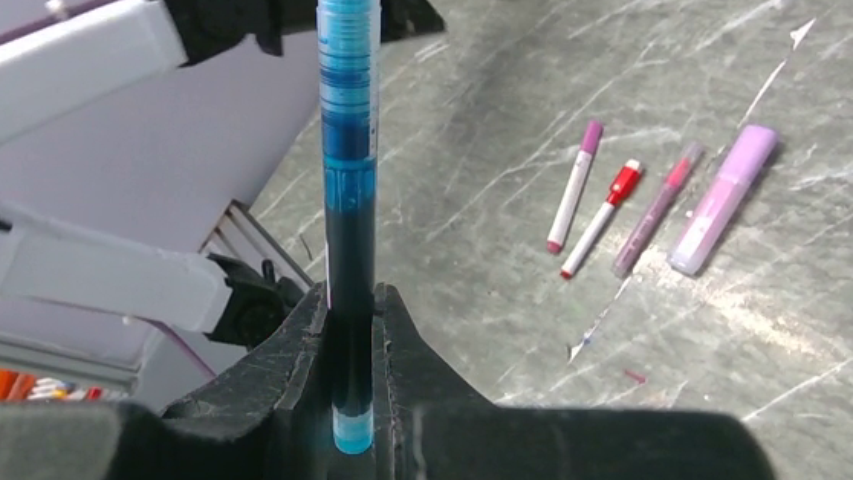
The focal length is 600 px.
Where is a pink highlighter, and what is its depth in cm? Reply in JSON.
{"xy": [755, 142], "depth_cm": 42.7}
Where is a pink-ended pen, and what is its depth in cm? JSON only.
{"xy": [593, 135], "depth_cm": 52.8}
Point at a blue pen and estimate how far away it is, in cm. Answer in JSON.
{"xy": [349, 12], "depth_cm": 9.1}
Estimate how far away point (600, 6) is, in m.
0.58
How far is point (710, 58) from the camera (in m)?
0.49
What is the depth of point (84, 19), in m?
0.41
